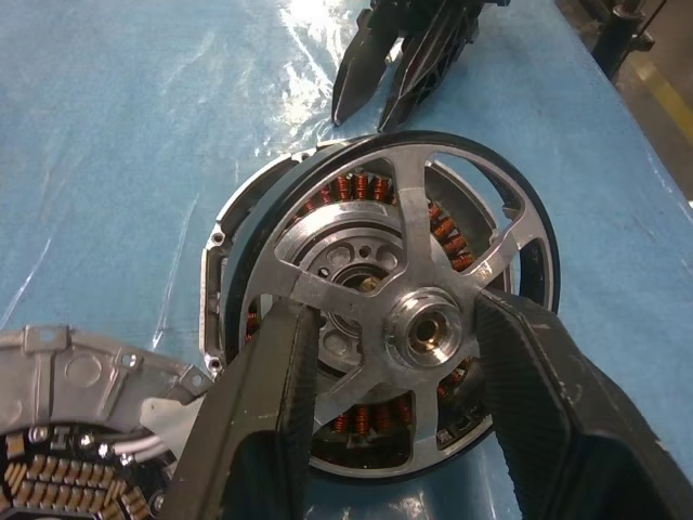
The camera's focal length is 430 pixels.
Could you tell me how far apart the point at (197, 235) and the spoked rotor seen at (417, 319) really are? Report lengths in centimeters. 13.0cm
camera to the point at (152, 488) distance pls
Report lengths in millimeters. 105mm
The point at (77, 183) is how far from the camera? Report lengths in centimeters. 20.8cm
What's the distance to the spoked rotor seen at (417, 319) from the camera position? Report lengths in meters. 0.095m
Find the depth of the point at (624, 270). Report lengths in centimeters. 18.0cm
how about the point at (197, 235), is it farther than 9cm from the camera yep
